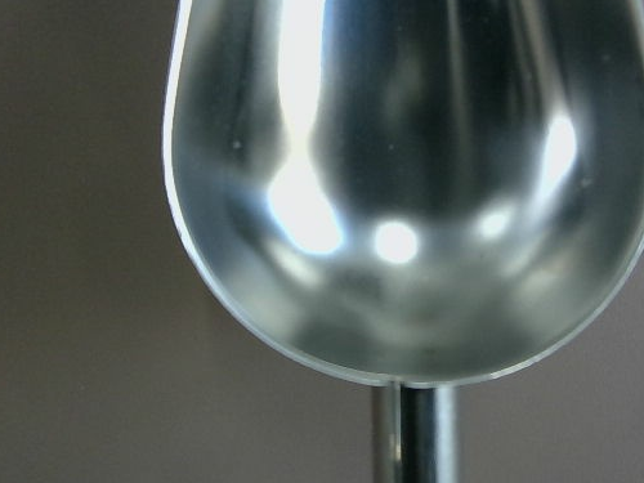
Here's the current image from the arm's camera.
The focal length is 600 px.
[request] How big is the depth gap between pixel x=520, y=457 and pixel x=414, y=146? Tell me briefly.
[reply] by 77mm
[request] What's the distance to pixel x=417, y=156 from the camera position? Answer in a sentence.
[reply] I'd say 132mm.
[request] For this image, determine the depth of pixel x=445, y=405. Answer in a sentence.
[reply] It's 112mm away.
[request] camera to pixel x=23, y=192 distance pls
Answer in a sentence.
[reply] Pixel x=23, y=192 sits about 194mm away.
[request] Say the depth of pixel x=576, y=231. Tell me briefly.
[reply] About 129mm.
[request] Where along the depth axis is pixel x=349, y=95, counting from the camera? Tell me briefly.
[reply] 133mm.
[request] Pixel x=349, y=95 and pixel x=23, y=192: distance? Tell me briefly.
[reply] 119mm or so.
